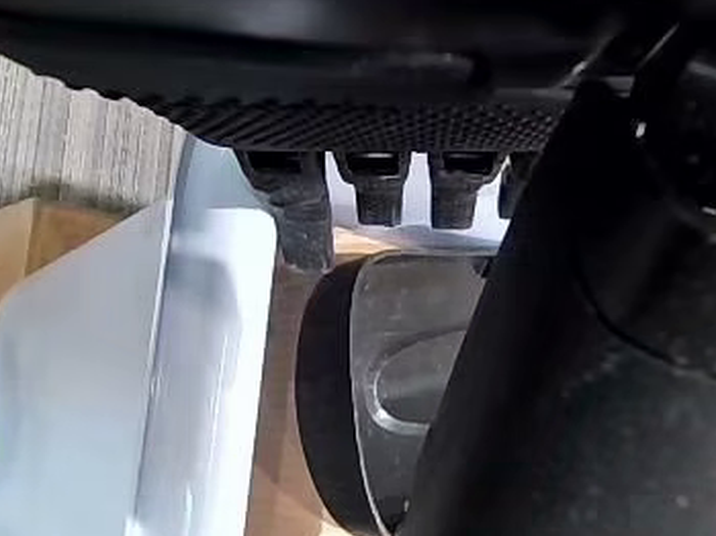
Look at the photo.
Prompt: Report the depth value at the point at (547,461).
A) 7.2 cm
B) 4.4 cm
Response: A)

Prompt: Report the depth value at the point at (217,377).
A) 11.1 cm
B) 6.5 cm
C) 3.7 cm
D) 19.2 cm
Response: D)

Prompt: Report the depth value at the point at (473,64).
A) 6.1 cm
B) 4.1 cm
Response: A)

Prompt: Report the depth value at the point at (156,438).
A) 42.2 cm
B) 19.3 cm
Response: B)

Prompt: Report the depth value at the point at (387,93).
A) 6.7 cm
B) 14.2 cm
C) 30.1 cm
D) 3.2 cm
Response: A)

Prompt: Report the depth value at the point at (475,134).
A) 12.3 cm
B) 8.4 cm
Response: B)

